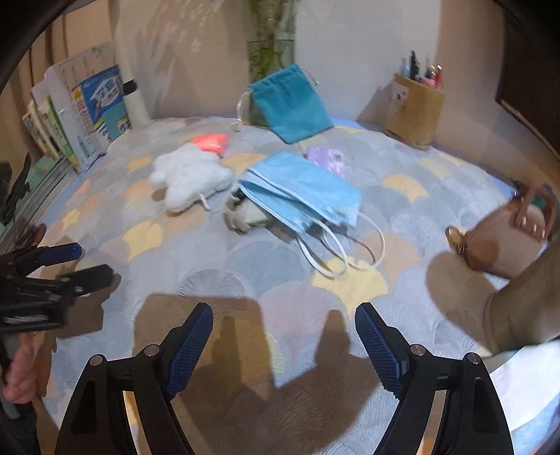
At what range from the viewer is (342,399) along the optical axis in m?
0.101

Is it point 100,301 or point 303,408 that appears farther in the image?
point 100,301

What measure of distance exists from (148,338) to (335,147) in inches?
11.36

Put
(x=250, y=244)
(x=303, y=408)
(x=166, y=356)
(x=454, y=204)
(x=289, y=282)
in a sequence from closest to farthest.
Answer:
1. (x=166, y=356)
2. (x=303, y=408)
3. (x=289, y=282)
4. (x=250, y=244)
5. (x=454, y=204)

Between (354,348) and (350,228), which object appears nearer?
(354,348)

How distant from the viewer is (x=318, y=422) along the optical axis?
0.305ft

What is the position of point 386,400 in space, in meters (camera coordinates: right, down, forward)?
(0.064, 0.094, 0.096)

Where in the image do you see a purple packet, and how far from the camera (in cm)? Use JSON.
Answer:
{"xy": [327, 159], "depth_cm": 20.7}

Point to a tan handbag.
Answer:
(504,242)

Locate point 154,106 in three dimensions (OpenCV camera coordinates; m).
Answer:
(-0.316, -0.349, 0.379)

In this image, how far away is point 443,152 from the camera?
28.3 centimetres

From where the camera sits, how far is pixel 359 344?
0.398 ft

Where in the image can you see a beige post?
[529,305]

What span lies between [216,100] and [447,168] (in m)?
0.454

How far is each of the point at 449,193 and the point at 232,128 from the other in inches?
13.18

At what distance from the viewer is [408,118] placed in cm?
24.7

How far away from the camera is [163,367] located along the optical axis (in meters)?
0.062

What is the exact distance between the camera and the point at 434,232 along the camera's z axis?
17.1 centimetres

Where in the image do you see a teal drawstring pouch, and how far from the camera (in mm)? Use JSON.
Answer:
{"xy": [291, 102], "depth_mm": 265}

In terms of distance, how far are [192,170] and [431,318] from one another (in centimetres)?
24.0

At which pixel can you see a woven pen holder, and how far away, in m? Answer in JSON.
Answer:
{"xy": [415, 109], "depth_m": 0.228}

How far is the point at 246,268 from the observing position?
0.157m

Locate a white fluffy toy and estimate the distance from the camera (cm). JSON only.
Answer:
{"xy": [191, 177], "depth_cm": 18.4}
